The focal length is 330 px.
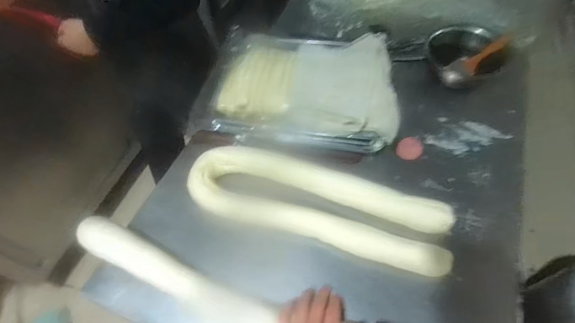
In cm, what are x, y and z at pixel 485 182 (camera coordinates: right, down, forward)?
(39.4, 4.2, 65.8)

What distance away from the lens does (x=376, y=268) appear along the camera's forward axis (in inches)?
22.95

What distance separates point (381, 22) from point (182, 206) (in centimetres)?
77.1

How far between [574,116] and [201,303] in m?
1.935

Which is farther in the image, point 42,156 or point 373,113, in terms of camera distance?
point 42,156

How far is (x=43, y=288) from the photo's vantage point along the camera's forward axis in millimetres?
1293

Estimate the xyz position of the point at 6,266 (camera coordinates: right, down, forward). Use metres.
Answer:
(-1.048, 0.393, 1.242)

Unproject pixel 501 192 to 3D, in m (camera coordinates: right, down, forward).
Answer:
(0.412, 0.060, 0.637)

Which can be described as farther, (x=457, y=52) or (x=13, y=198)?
(x=13, y=198)

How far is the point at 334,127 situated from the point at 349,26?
1.476ft

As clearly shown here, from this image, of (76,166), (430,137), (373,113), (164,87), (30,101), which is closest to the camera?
(373,113)

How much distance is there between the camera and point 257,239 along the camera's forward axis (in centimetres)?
65.9

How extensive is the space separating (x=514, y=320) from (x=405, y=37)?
710 millimetres

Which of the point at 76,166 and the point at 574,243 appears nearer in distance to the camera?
the point at 76,166

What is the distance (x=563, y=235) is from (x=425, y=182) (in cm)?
137.7

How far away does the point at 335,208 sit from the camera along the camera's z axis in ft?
2.181

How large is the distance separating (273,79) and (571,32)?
1949 millimetres

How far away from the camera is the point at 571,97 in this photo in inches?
65.72

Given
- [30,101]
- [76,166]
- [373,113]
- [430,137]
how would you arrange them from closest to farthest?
[373,113] → [430,137] → [30,101] → [76,166]

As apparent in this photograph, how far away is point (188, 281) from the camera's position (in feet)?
2.016

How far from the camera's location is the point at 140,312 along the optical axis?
1.874 ft

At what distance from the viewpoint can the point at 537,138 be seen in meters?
1.835

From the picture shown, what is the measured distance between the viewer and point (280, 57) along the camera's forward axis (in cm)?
72.9
